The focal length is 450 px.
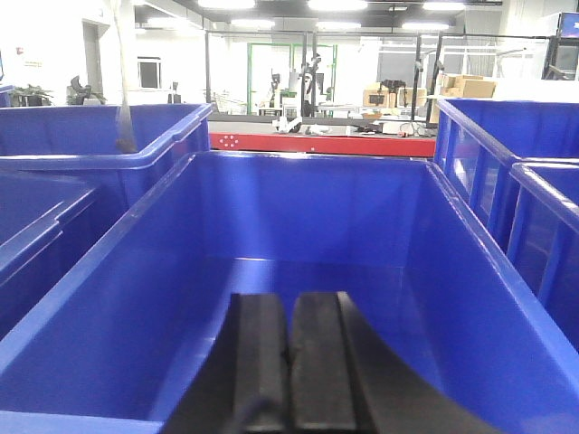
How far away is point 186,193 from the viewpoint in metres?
0.588

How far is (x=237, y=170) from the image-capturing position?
25.37 inches

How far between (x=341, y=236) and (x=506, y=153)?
269 millimetres

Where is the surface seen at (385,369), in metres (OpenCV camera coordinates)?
(0.018, 0.031, 0.084)

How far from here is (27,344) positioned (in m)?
0.274

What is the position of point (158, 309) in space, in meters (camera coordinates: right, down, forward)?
(-0.142, 0.116, 0.491)

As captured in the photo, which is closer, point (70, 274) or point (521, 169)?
point (70, 274)

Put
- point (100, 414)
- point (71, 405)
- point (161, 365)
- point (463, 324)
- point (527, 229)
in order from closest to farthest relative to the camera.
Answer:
1. point (71, 405)
2. point (100, 414)
3. point (463, 324)
4. point (161, 365)
5. point (527, 229)

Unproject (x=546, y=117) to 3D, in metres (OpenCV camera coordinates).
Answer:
(0.564, -0.187, 0.991)

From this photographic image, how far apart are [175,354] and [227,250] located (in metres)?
0.219

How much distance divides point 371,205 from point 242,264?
209mm

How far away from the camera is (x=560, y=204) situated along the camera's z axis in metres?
0.489

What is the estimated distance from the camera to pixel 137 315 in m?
0.434

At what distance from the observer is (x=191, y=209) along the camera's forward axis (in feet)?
1.999

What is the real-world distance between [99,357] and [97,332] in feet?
0.070

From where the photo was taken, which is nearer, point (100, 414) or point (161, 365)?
point (100, 414)

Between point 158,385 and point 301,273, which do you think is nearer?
point 158,385

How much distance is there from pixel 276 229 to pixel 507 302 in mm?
377

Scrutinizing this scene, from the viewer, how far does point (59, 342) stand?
30.5cm

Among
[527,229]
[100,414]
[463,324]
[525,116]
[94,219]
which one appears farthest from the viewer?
[525,116]

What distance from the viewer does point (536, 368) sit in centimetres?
29.7

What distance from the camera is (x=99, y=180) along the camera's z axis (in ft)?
1.780

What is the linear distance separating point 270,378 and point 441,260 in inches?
18.42
